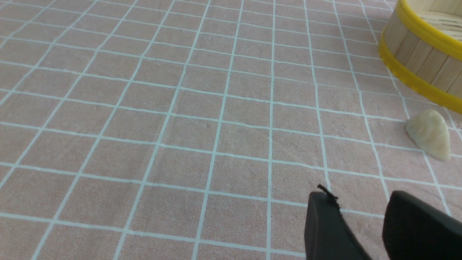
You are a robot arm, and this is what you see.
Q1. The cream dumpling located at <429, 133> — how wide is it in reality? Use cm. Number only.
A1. 3.3

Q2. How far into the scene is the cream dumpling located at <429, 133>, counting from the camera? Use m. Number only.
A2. 0.319

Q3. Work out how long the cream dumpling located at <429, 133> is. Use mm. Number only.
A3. 51

